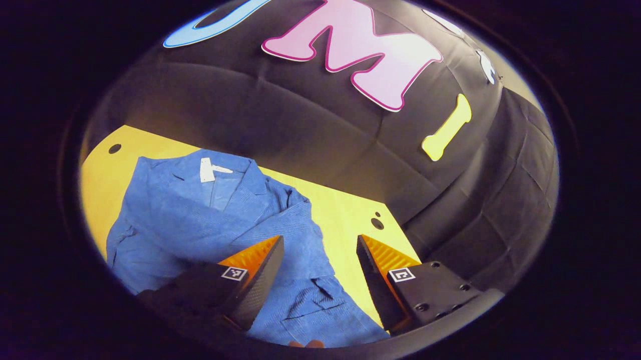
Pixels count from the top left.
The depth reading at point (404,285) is 5.9 cm.
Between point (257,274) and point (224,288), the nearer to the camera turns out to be point (224,288).
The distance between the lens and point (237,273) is 7.0 cm.
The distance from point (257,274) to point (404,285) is 8.6 cm.
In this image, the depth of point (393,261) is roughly 9.1 cm.
